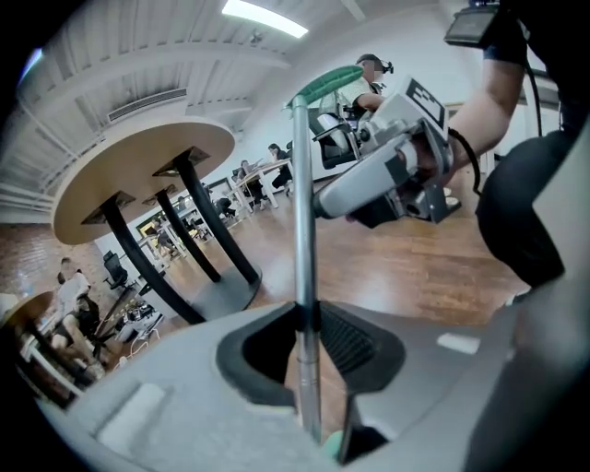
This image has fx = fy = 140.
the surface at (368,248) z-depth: 643 millimeters
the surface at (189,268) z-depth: 1423 millimeters
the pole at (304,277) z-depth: 109 millimeters
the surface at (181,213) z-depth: 2190 millimeters
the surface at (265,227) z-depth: 1636 millimeters
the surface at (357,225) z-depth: 868 millimeters
